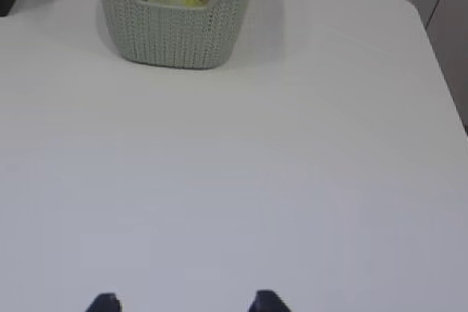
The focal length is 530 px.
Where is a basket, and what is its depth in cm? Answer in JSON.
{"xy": [157, 34], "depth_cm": 51.9}
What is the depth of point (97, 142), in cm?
47.9
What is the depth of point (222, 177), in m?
0.46
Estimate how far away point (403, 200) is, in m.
0.46
